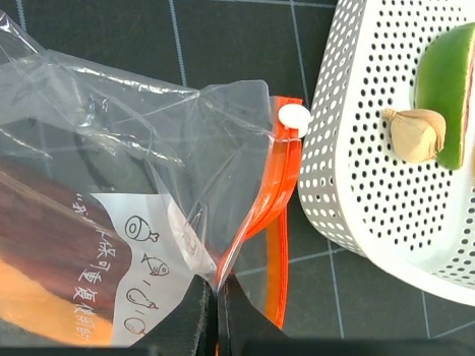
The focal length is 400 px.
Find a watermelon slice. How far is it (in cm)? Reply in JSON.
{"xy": [442, 89], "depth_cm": 35.8}
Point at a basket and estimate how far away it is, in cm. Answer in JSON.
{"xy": [418, 220], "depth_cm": 38.4}
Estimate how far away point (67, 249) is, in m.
0.249
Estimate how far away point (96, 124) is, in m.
0.276
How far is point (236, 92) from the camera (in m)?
0.305
